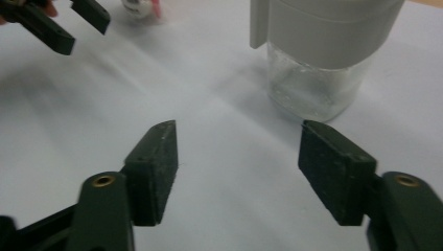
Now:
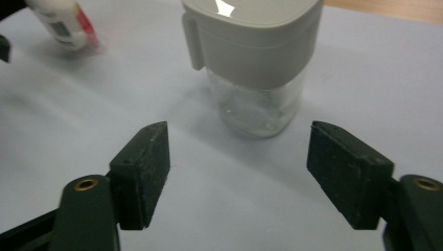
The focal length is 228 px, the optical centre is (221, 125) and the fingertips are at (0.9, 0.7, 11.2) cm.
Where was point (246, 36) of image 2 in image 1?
[321, 6]
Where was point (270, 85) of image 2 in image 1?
[333, 65]
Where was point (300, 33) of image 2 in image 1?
[381, 11]
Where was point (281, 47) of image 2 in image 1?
[357, 23]
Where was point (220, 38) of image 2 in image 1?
[293, 8]
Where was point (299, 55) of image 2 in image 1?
[371, 38]
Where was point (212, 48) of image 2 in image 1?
[281, 19]
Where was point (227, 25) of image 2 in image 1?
out of view
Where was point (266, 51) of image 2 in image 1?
[340, 26]
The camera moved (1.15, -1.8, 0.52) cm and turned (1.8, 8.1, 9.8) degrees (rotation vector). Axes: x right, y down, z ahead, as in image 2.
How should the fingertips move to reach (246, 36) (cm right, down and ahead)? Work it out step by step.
In image 1: (321, 6)
Lens distortion: small
With the camera's turn undone = (321, 6) rotated by (-1.8, -8.1, -9.8) degrees = (264, 8)
Parallax in y = 8 - 36 = -28 px
Pixels from centre = 8 - 125 = -117 px
Depth = (focal length × move down - pixels from centre × move ahead) / parallax = (228 × (-1.8) - (-117) × 0.52) / (-28) = (-410.4 - (-60.84)) / (-28) = -349.56 / (-28) = 12.5 cm
Right of the camera = (x - centre x) × depth / focal length = (246 - 221) × 12.5 / 228 = 1.4 cm
Down from the camera = (y - centre y) × depth / focal length = (36 - 125) × 12.5 / 228 = -4.9 cm
From the fingertips = (right, down, depth) - fingertips = (1.4, -4.9, 12.5) - (0.9, 0.7, 11.2) = (0.5, -5.6, 1.3) cm
Between the fingers? no
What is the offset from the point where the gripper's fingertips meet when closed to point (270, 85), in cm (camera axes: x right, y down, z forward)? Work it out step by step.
In image 1: (333, 65)
Lens distortion: small
With the camera's turn undone = (333, 65) rotated by (-1.8, -8.1, -9.8) degrees = (284, 61)
Parallax in y = 61 - 85 = -24 px
Pixels from centre = 61 - 125 = -64 px
Depth = (focal length × move down - pixels from centre × move ahead) / parallax = (228 × (-1.8) - (-64) × 0.52) / (-24) = (-410.4 - (-33.28)) / (-24) = -377.12 / (-24) = 15.7 cm
Right of the camera = (x - centre x) × depth / focal length = (270 - 221) × 15.7 / 228 = 3.4 cm
Down from the camera = (y - centre y) × depth / focal length = (85 - 125) × 15.7 / 228 = -2.8 cm
From the fingertips = (right, down, depth) - fingertips = (3.4, -2.8, 15.7) - (0.9, 0.7, 11.2) = (2.5, -3.5, 4.5) cm
Between the fingers? no
